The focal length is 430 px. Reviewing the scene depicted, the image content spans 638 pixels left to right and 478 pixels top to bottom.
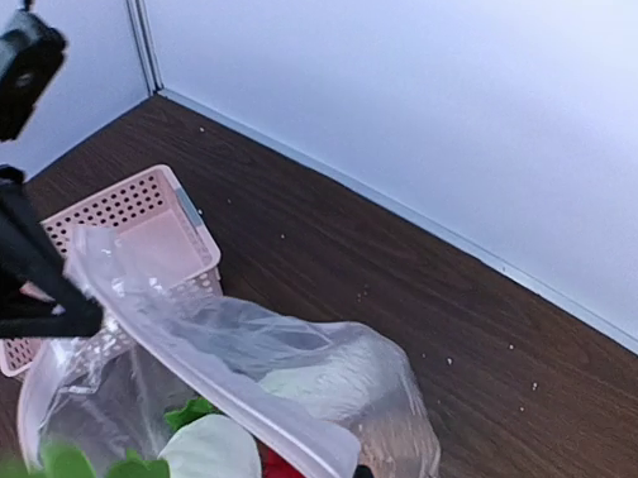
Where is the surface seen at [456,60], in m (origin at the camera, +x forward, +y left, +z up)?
(0.453, -0.157, 0.210)

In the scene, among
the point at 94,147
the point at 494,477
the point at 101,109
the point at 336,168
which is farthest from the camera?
the point at 101,109

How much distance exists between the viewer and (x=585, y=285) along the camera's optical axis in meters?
0.51

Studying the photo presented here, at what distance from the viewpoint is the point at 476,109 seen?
0.48 meters

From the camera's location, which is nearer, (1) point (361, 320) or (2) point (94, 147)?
(1) point (361, 320)

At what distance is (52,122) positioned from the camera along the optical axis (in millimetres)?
731

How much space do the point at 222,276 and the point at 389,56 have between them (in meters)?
0.36

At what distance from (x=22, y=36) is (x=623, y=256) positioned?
0.59m

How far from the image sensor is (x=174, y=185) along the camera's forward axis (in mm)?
549

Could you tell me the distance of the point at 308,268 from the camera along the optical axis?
1.855ft

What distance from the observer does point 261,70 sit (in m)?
0.67

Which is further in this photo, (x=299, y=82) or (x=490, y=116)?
(x=299, y=82)

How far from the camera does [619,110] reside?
357 millimetres

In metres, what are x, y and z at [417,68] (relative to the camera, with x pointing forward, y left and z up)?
(0.494, -0.119, 0.211)

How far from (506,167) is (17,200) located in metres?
0.50

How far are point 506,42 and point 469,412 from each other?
1.357 ft

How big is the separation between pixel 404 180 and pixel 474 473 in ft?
1.35

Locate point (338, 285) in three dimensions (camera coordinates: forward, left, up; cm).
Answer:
(54.9, -2.5, -5.9)

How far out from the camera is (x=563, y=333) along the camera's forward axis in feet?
1.62

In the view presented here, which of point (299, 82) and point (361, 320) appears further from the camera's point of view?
point (299, 82)

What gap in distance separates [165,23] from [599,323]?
0.92 meters

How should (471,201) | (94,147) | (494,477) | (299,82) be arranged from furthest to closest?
1. (94,147)
2. (299,82)
3. (471,201)
4. (494,477)

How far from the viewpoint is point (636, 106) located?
34.1 cm
